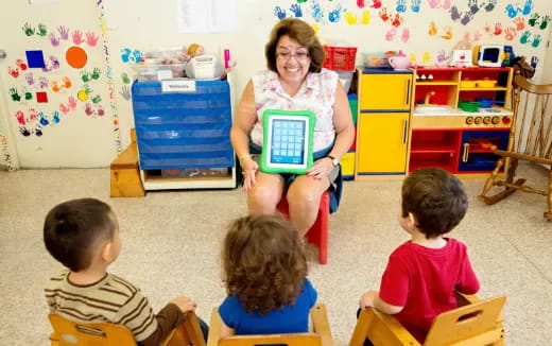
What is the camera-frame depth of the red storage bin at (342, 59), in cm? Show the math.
Edges: (325, 58), (356, 58)
True size parallel to the image plane ≈ 20.8 cm
Apparent size = 356 - 325 = 31 px
Focal length ≈ 470 px
Distance from the camera = focal length · true size / apparent size = 470 · 20.8 / 31 = 315.4 cm
